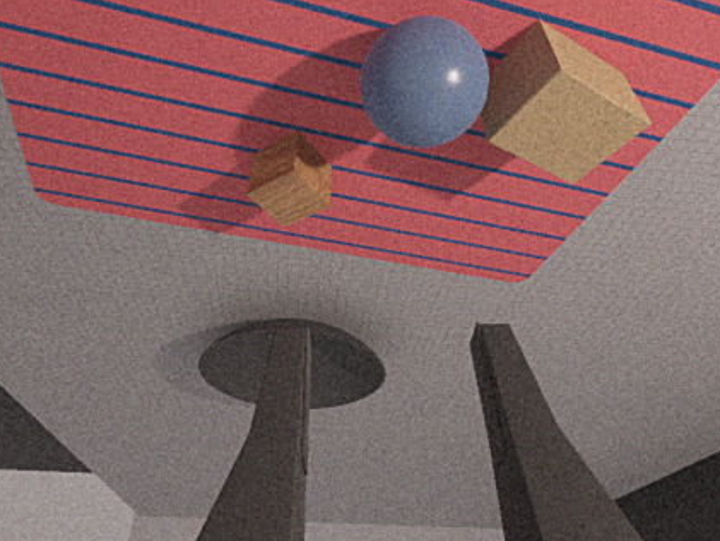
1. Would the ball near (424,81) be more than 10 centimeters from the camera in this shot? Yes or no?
yes
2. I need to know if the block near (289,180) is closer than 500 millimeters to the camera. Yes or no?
yes
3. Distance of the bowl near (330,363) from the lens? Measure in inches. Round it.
23 inches
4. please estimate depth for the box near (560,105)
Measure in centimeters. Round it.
24 centimeters
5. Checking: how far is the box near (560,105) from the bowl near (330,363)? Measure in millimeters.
397 millimeters
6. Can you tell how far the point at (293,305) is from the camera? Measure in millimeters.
484 millimeters
